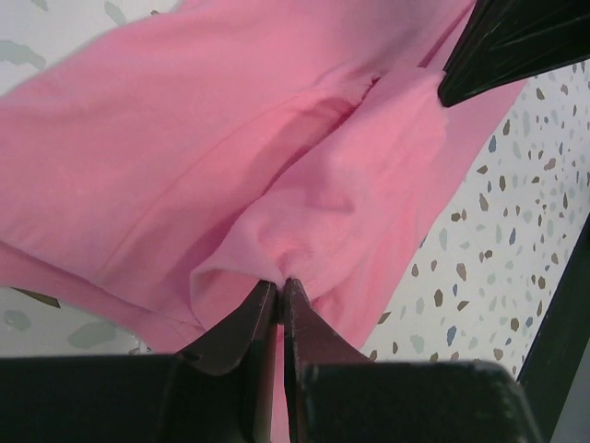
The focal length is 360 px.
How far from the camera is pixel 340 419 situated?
3.0 centimetres

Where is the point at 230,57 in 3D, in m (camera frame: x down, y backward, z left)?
(-0.096, -0.207, 0.041)

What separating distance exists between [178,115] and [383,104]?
0.367 feet

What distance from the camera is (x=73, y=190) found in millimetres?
169

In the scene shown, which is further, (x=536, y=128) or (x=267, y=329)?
(x=536, y=128)

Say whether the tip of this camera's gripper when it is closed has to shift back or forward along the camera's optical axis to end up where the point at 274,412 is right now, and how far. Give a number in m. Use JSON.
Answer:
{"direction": "back", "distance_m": 0.097}

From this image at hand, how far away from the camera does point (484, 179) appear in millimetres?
350

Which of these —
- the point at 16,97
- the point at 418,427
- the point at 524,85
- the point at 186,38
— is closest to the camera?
the point at 418,427

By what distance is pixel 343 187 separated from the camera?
0.565 feet

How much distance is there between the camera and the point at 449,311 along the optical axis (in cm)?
32.8

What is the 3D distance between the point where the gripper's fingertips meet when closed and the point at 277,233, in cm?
2.2

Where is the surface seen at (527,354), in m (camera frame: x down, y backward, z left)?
(0.150, -0.410, -0.262)

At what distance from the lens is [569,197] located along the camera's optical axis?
450 mm

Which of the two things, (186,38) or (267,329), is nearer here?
(267,329)

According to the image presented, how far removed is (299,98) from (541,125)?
0.33 meters

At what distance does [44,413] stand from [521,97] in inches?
18.16

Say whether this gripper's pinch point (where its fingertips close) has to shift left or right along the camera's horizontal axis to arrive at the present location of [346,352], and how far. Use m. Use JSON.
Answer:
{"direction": "right", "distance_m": 0.018}

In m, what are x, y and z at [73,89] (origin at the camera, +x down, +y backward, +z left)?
(-0.064, -0.167, 0.107)

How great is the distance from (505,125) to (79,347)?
1.332 feet

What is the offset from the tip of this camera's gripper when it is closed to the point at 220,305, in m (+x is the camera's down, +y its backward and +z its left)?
(0.014, -0.024, 0.030)

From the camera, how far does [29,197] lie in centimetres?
16.0

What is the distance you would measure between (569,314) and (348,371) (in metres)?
0.55

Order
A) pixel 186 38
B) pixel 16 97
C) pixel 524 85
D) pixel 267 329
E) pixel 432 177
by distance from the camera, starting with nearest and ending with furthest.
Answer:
pixel 267 329 < pixel 16 97 < pixel 186 38 < pixel 432 177 < pixel 524 85

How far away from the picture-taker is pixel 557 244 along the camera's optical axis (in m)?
0.44

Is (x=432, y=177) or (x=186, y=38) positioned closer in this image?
(x=186, y=38)

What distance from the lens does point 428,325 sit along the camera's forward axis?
31.2cm

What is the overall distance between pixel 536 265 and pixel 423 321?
201mm
